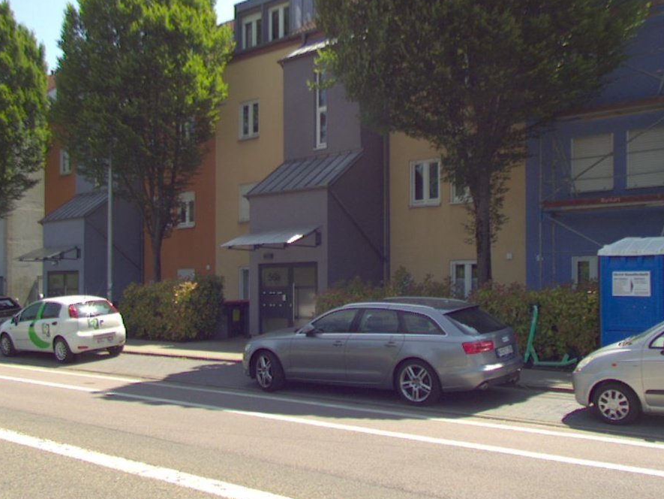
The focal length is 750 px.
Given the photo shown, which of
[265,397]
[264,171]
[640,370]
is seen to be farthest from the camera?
[264,171]

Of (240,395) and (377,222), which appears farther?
(377,222)

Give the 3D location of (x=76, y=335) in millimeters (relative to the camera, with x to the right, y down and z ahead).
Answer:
(-5958, 1940, 17079)

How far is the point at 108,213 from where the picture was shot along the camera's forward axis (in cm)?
2711

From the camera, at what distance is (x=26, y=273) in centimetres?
3356

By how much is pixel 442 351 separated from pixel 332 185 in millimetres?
9390

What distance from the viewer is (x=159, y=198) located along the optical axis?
22992 millimetres

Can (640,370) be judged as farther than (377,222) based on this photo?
No

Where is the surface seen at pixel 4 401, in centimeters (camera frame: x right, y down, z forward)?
(-446, 201, 989)

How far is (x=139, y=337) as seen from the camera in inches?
841

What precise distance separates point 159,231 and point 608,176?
516 inches

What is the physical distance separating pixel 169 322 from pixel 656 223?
489 inches

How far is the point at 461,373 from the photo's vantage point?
10519mm

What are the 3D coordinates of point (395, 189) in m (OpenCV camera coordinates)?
(1.75, -1.62, 21.01)

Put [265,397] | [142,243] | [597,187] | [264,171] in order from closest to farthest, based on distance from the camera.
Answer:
1. [265,397]
2. [597,187]
3. [264,171]
4. [142,243]

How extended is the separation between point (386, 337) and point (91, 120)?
13.1 metres

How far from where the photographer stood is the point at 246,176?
24751mm

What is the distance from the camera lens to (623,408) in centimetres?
932

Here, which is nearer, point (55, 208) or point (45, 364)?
point (45, 364)

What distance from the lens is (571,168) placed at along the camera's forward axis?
17.9m

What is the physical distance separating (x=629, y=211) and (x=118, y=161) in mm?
14499

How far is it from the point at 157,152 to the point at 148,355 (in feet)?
20.1

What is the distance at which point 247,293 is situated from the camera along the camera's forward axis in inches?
968
